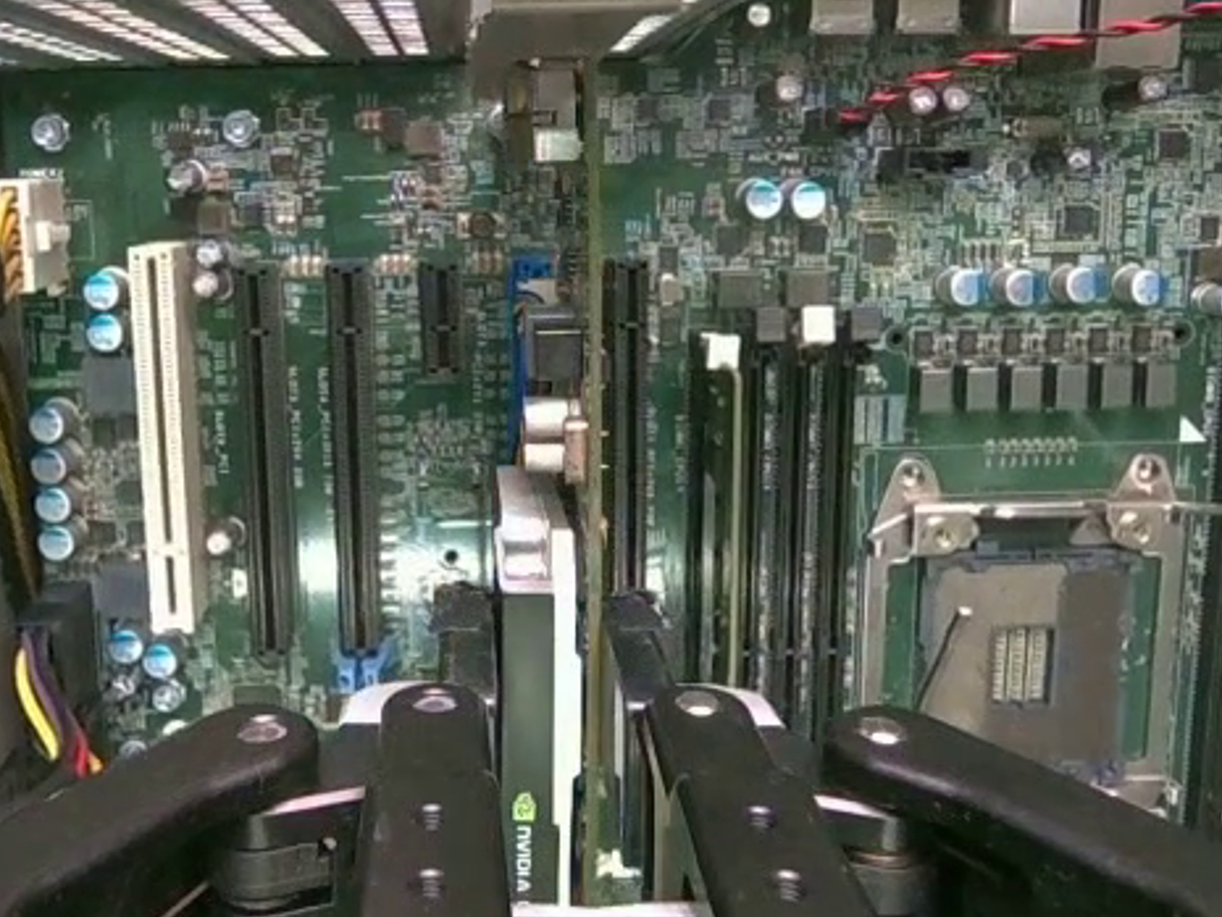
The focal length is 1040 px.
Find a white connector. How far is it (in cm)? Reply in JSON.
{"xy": [161, 269], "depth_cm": 22.0}
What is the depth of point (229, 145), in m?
0.229
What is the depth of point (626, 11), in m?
0.124
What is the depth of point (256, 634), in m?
0.241
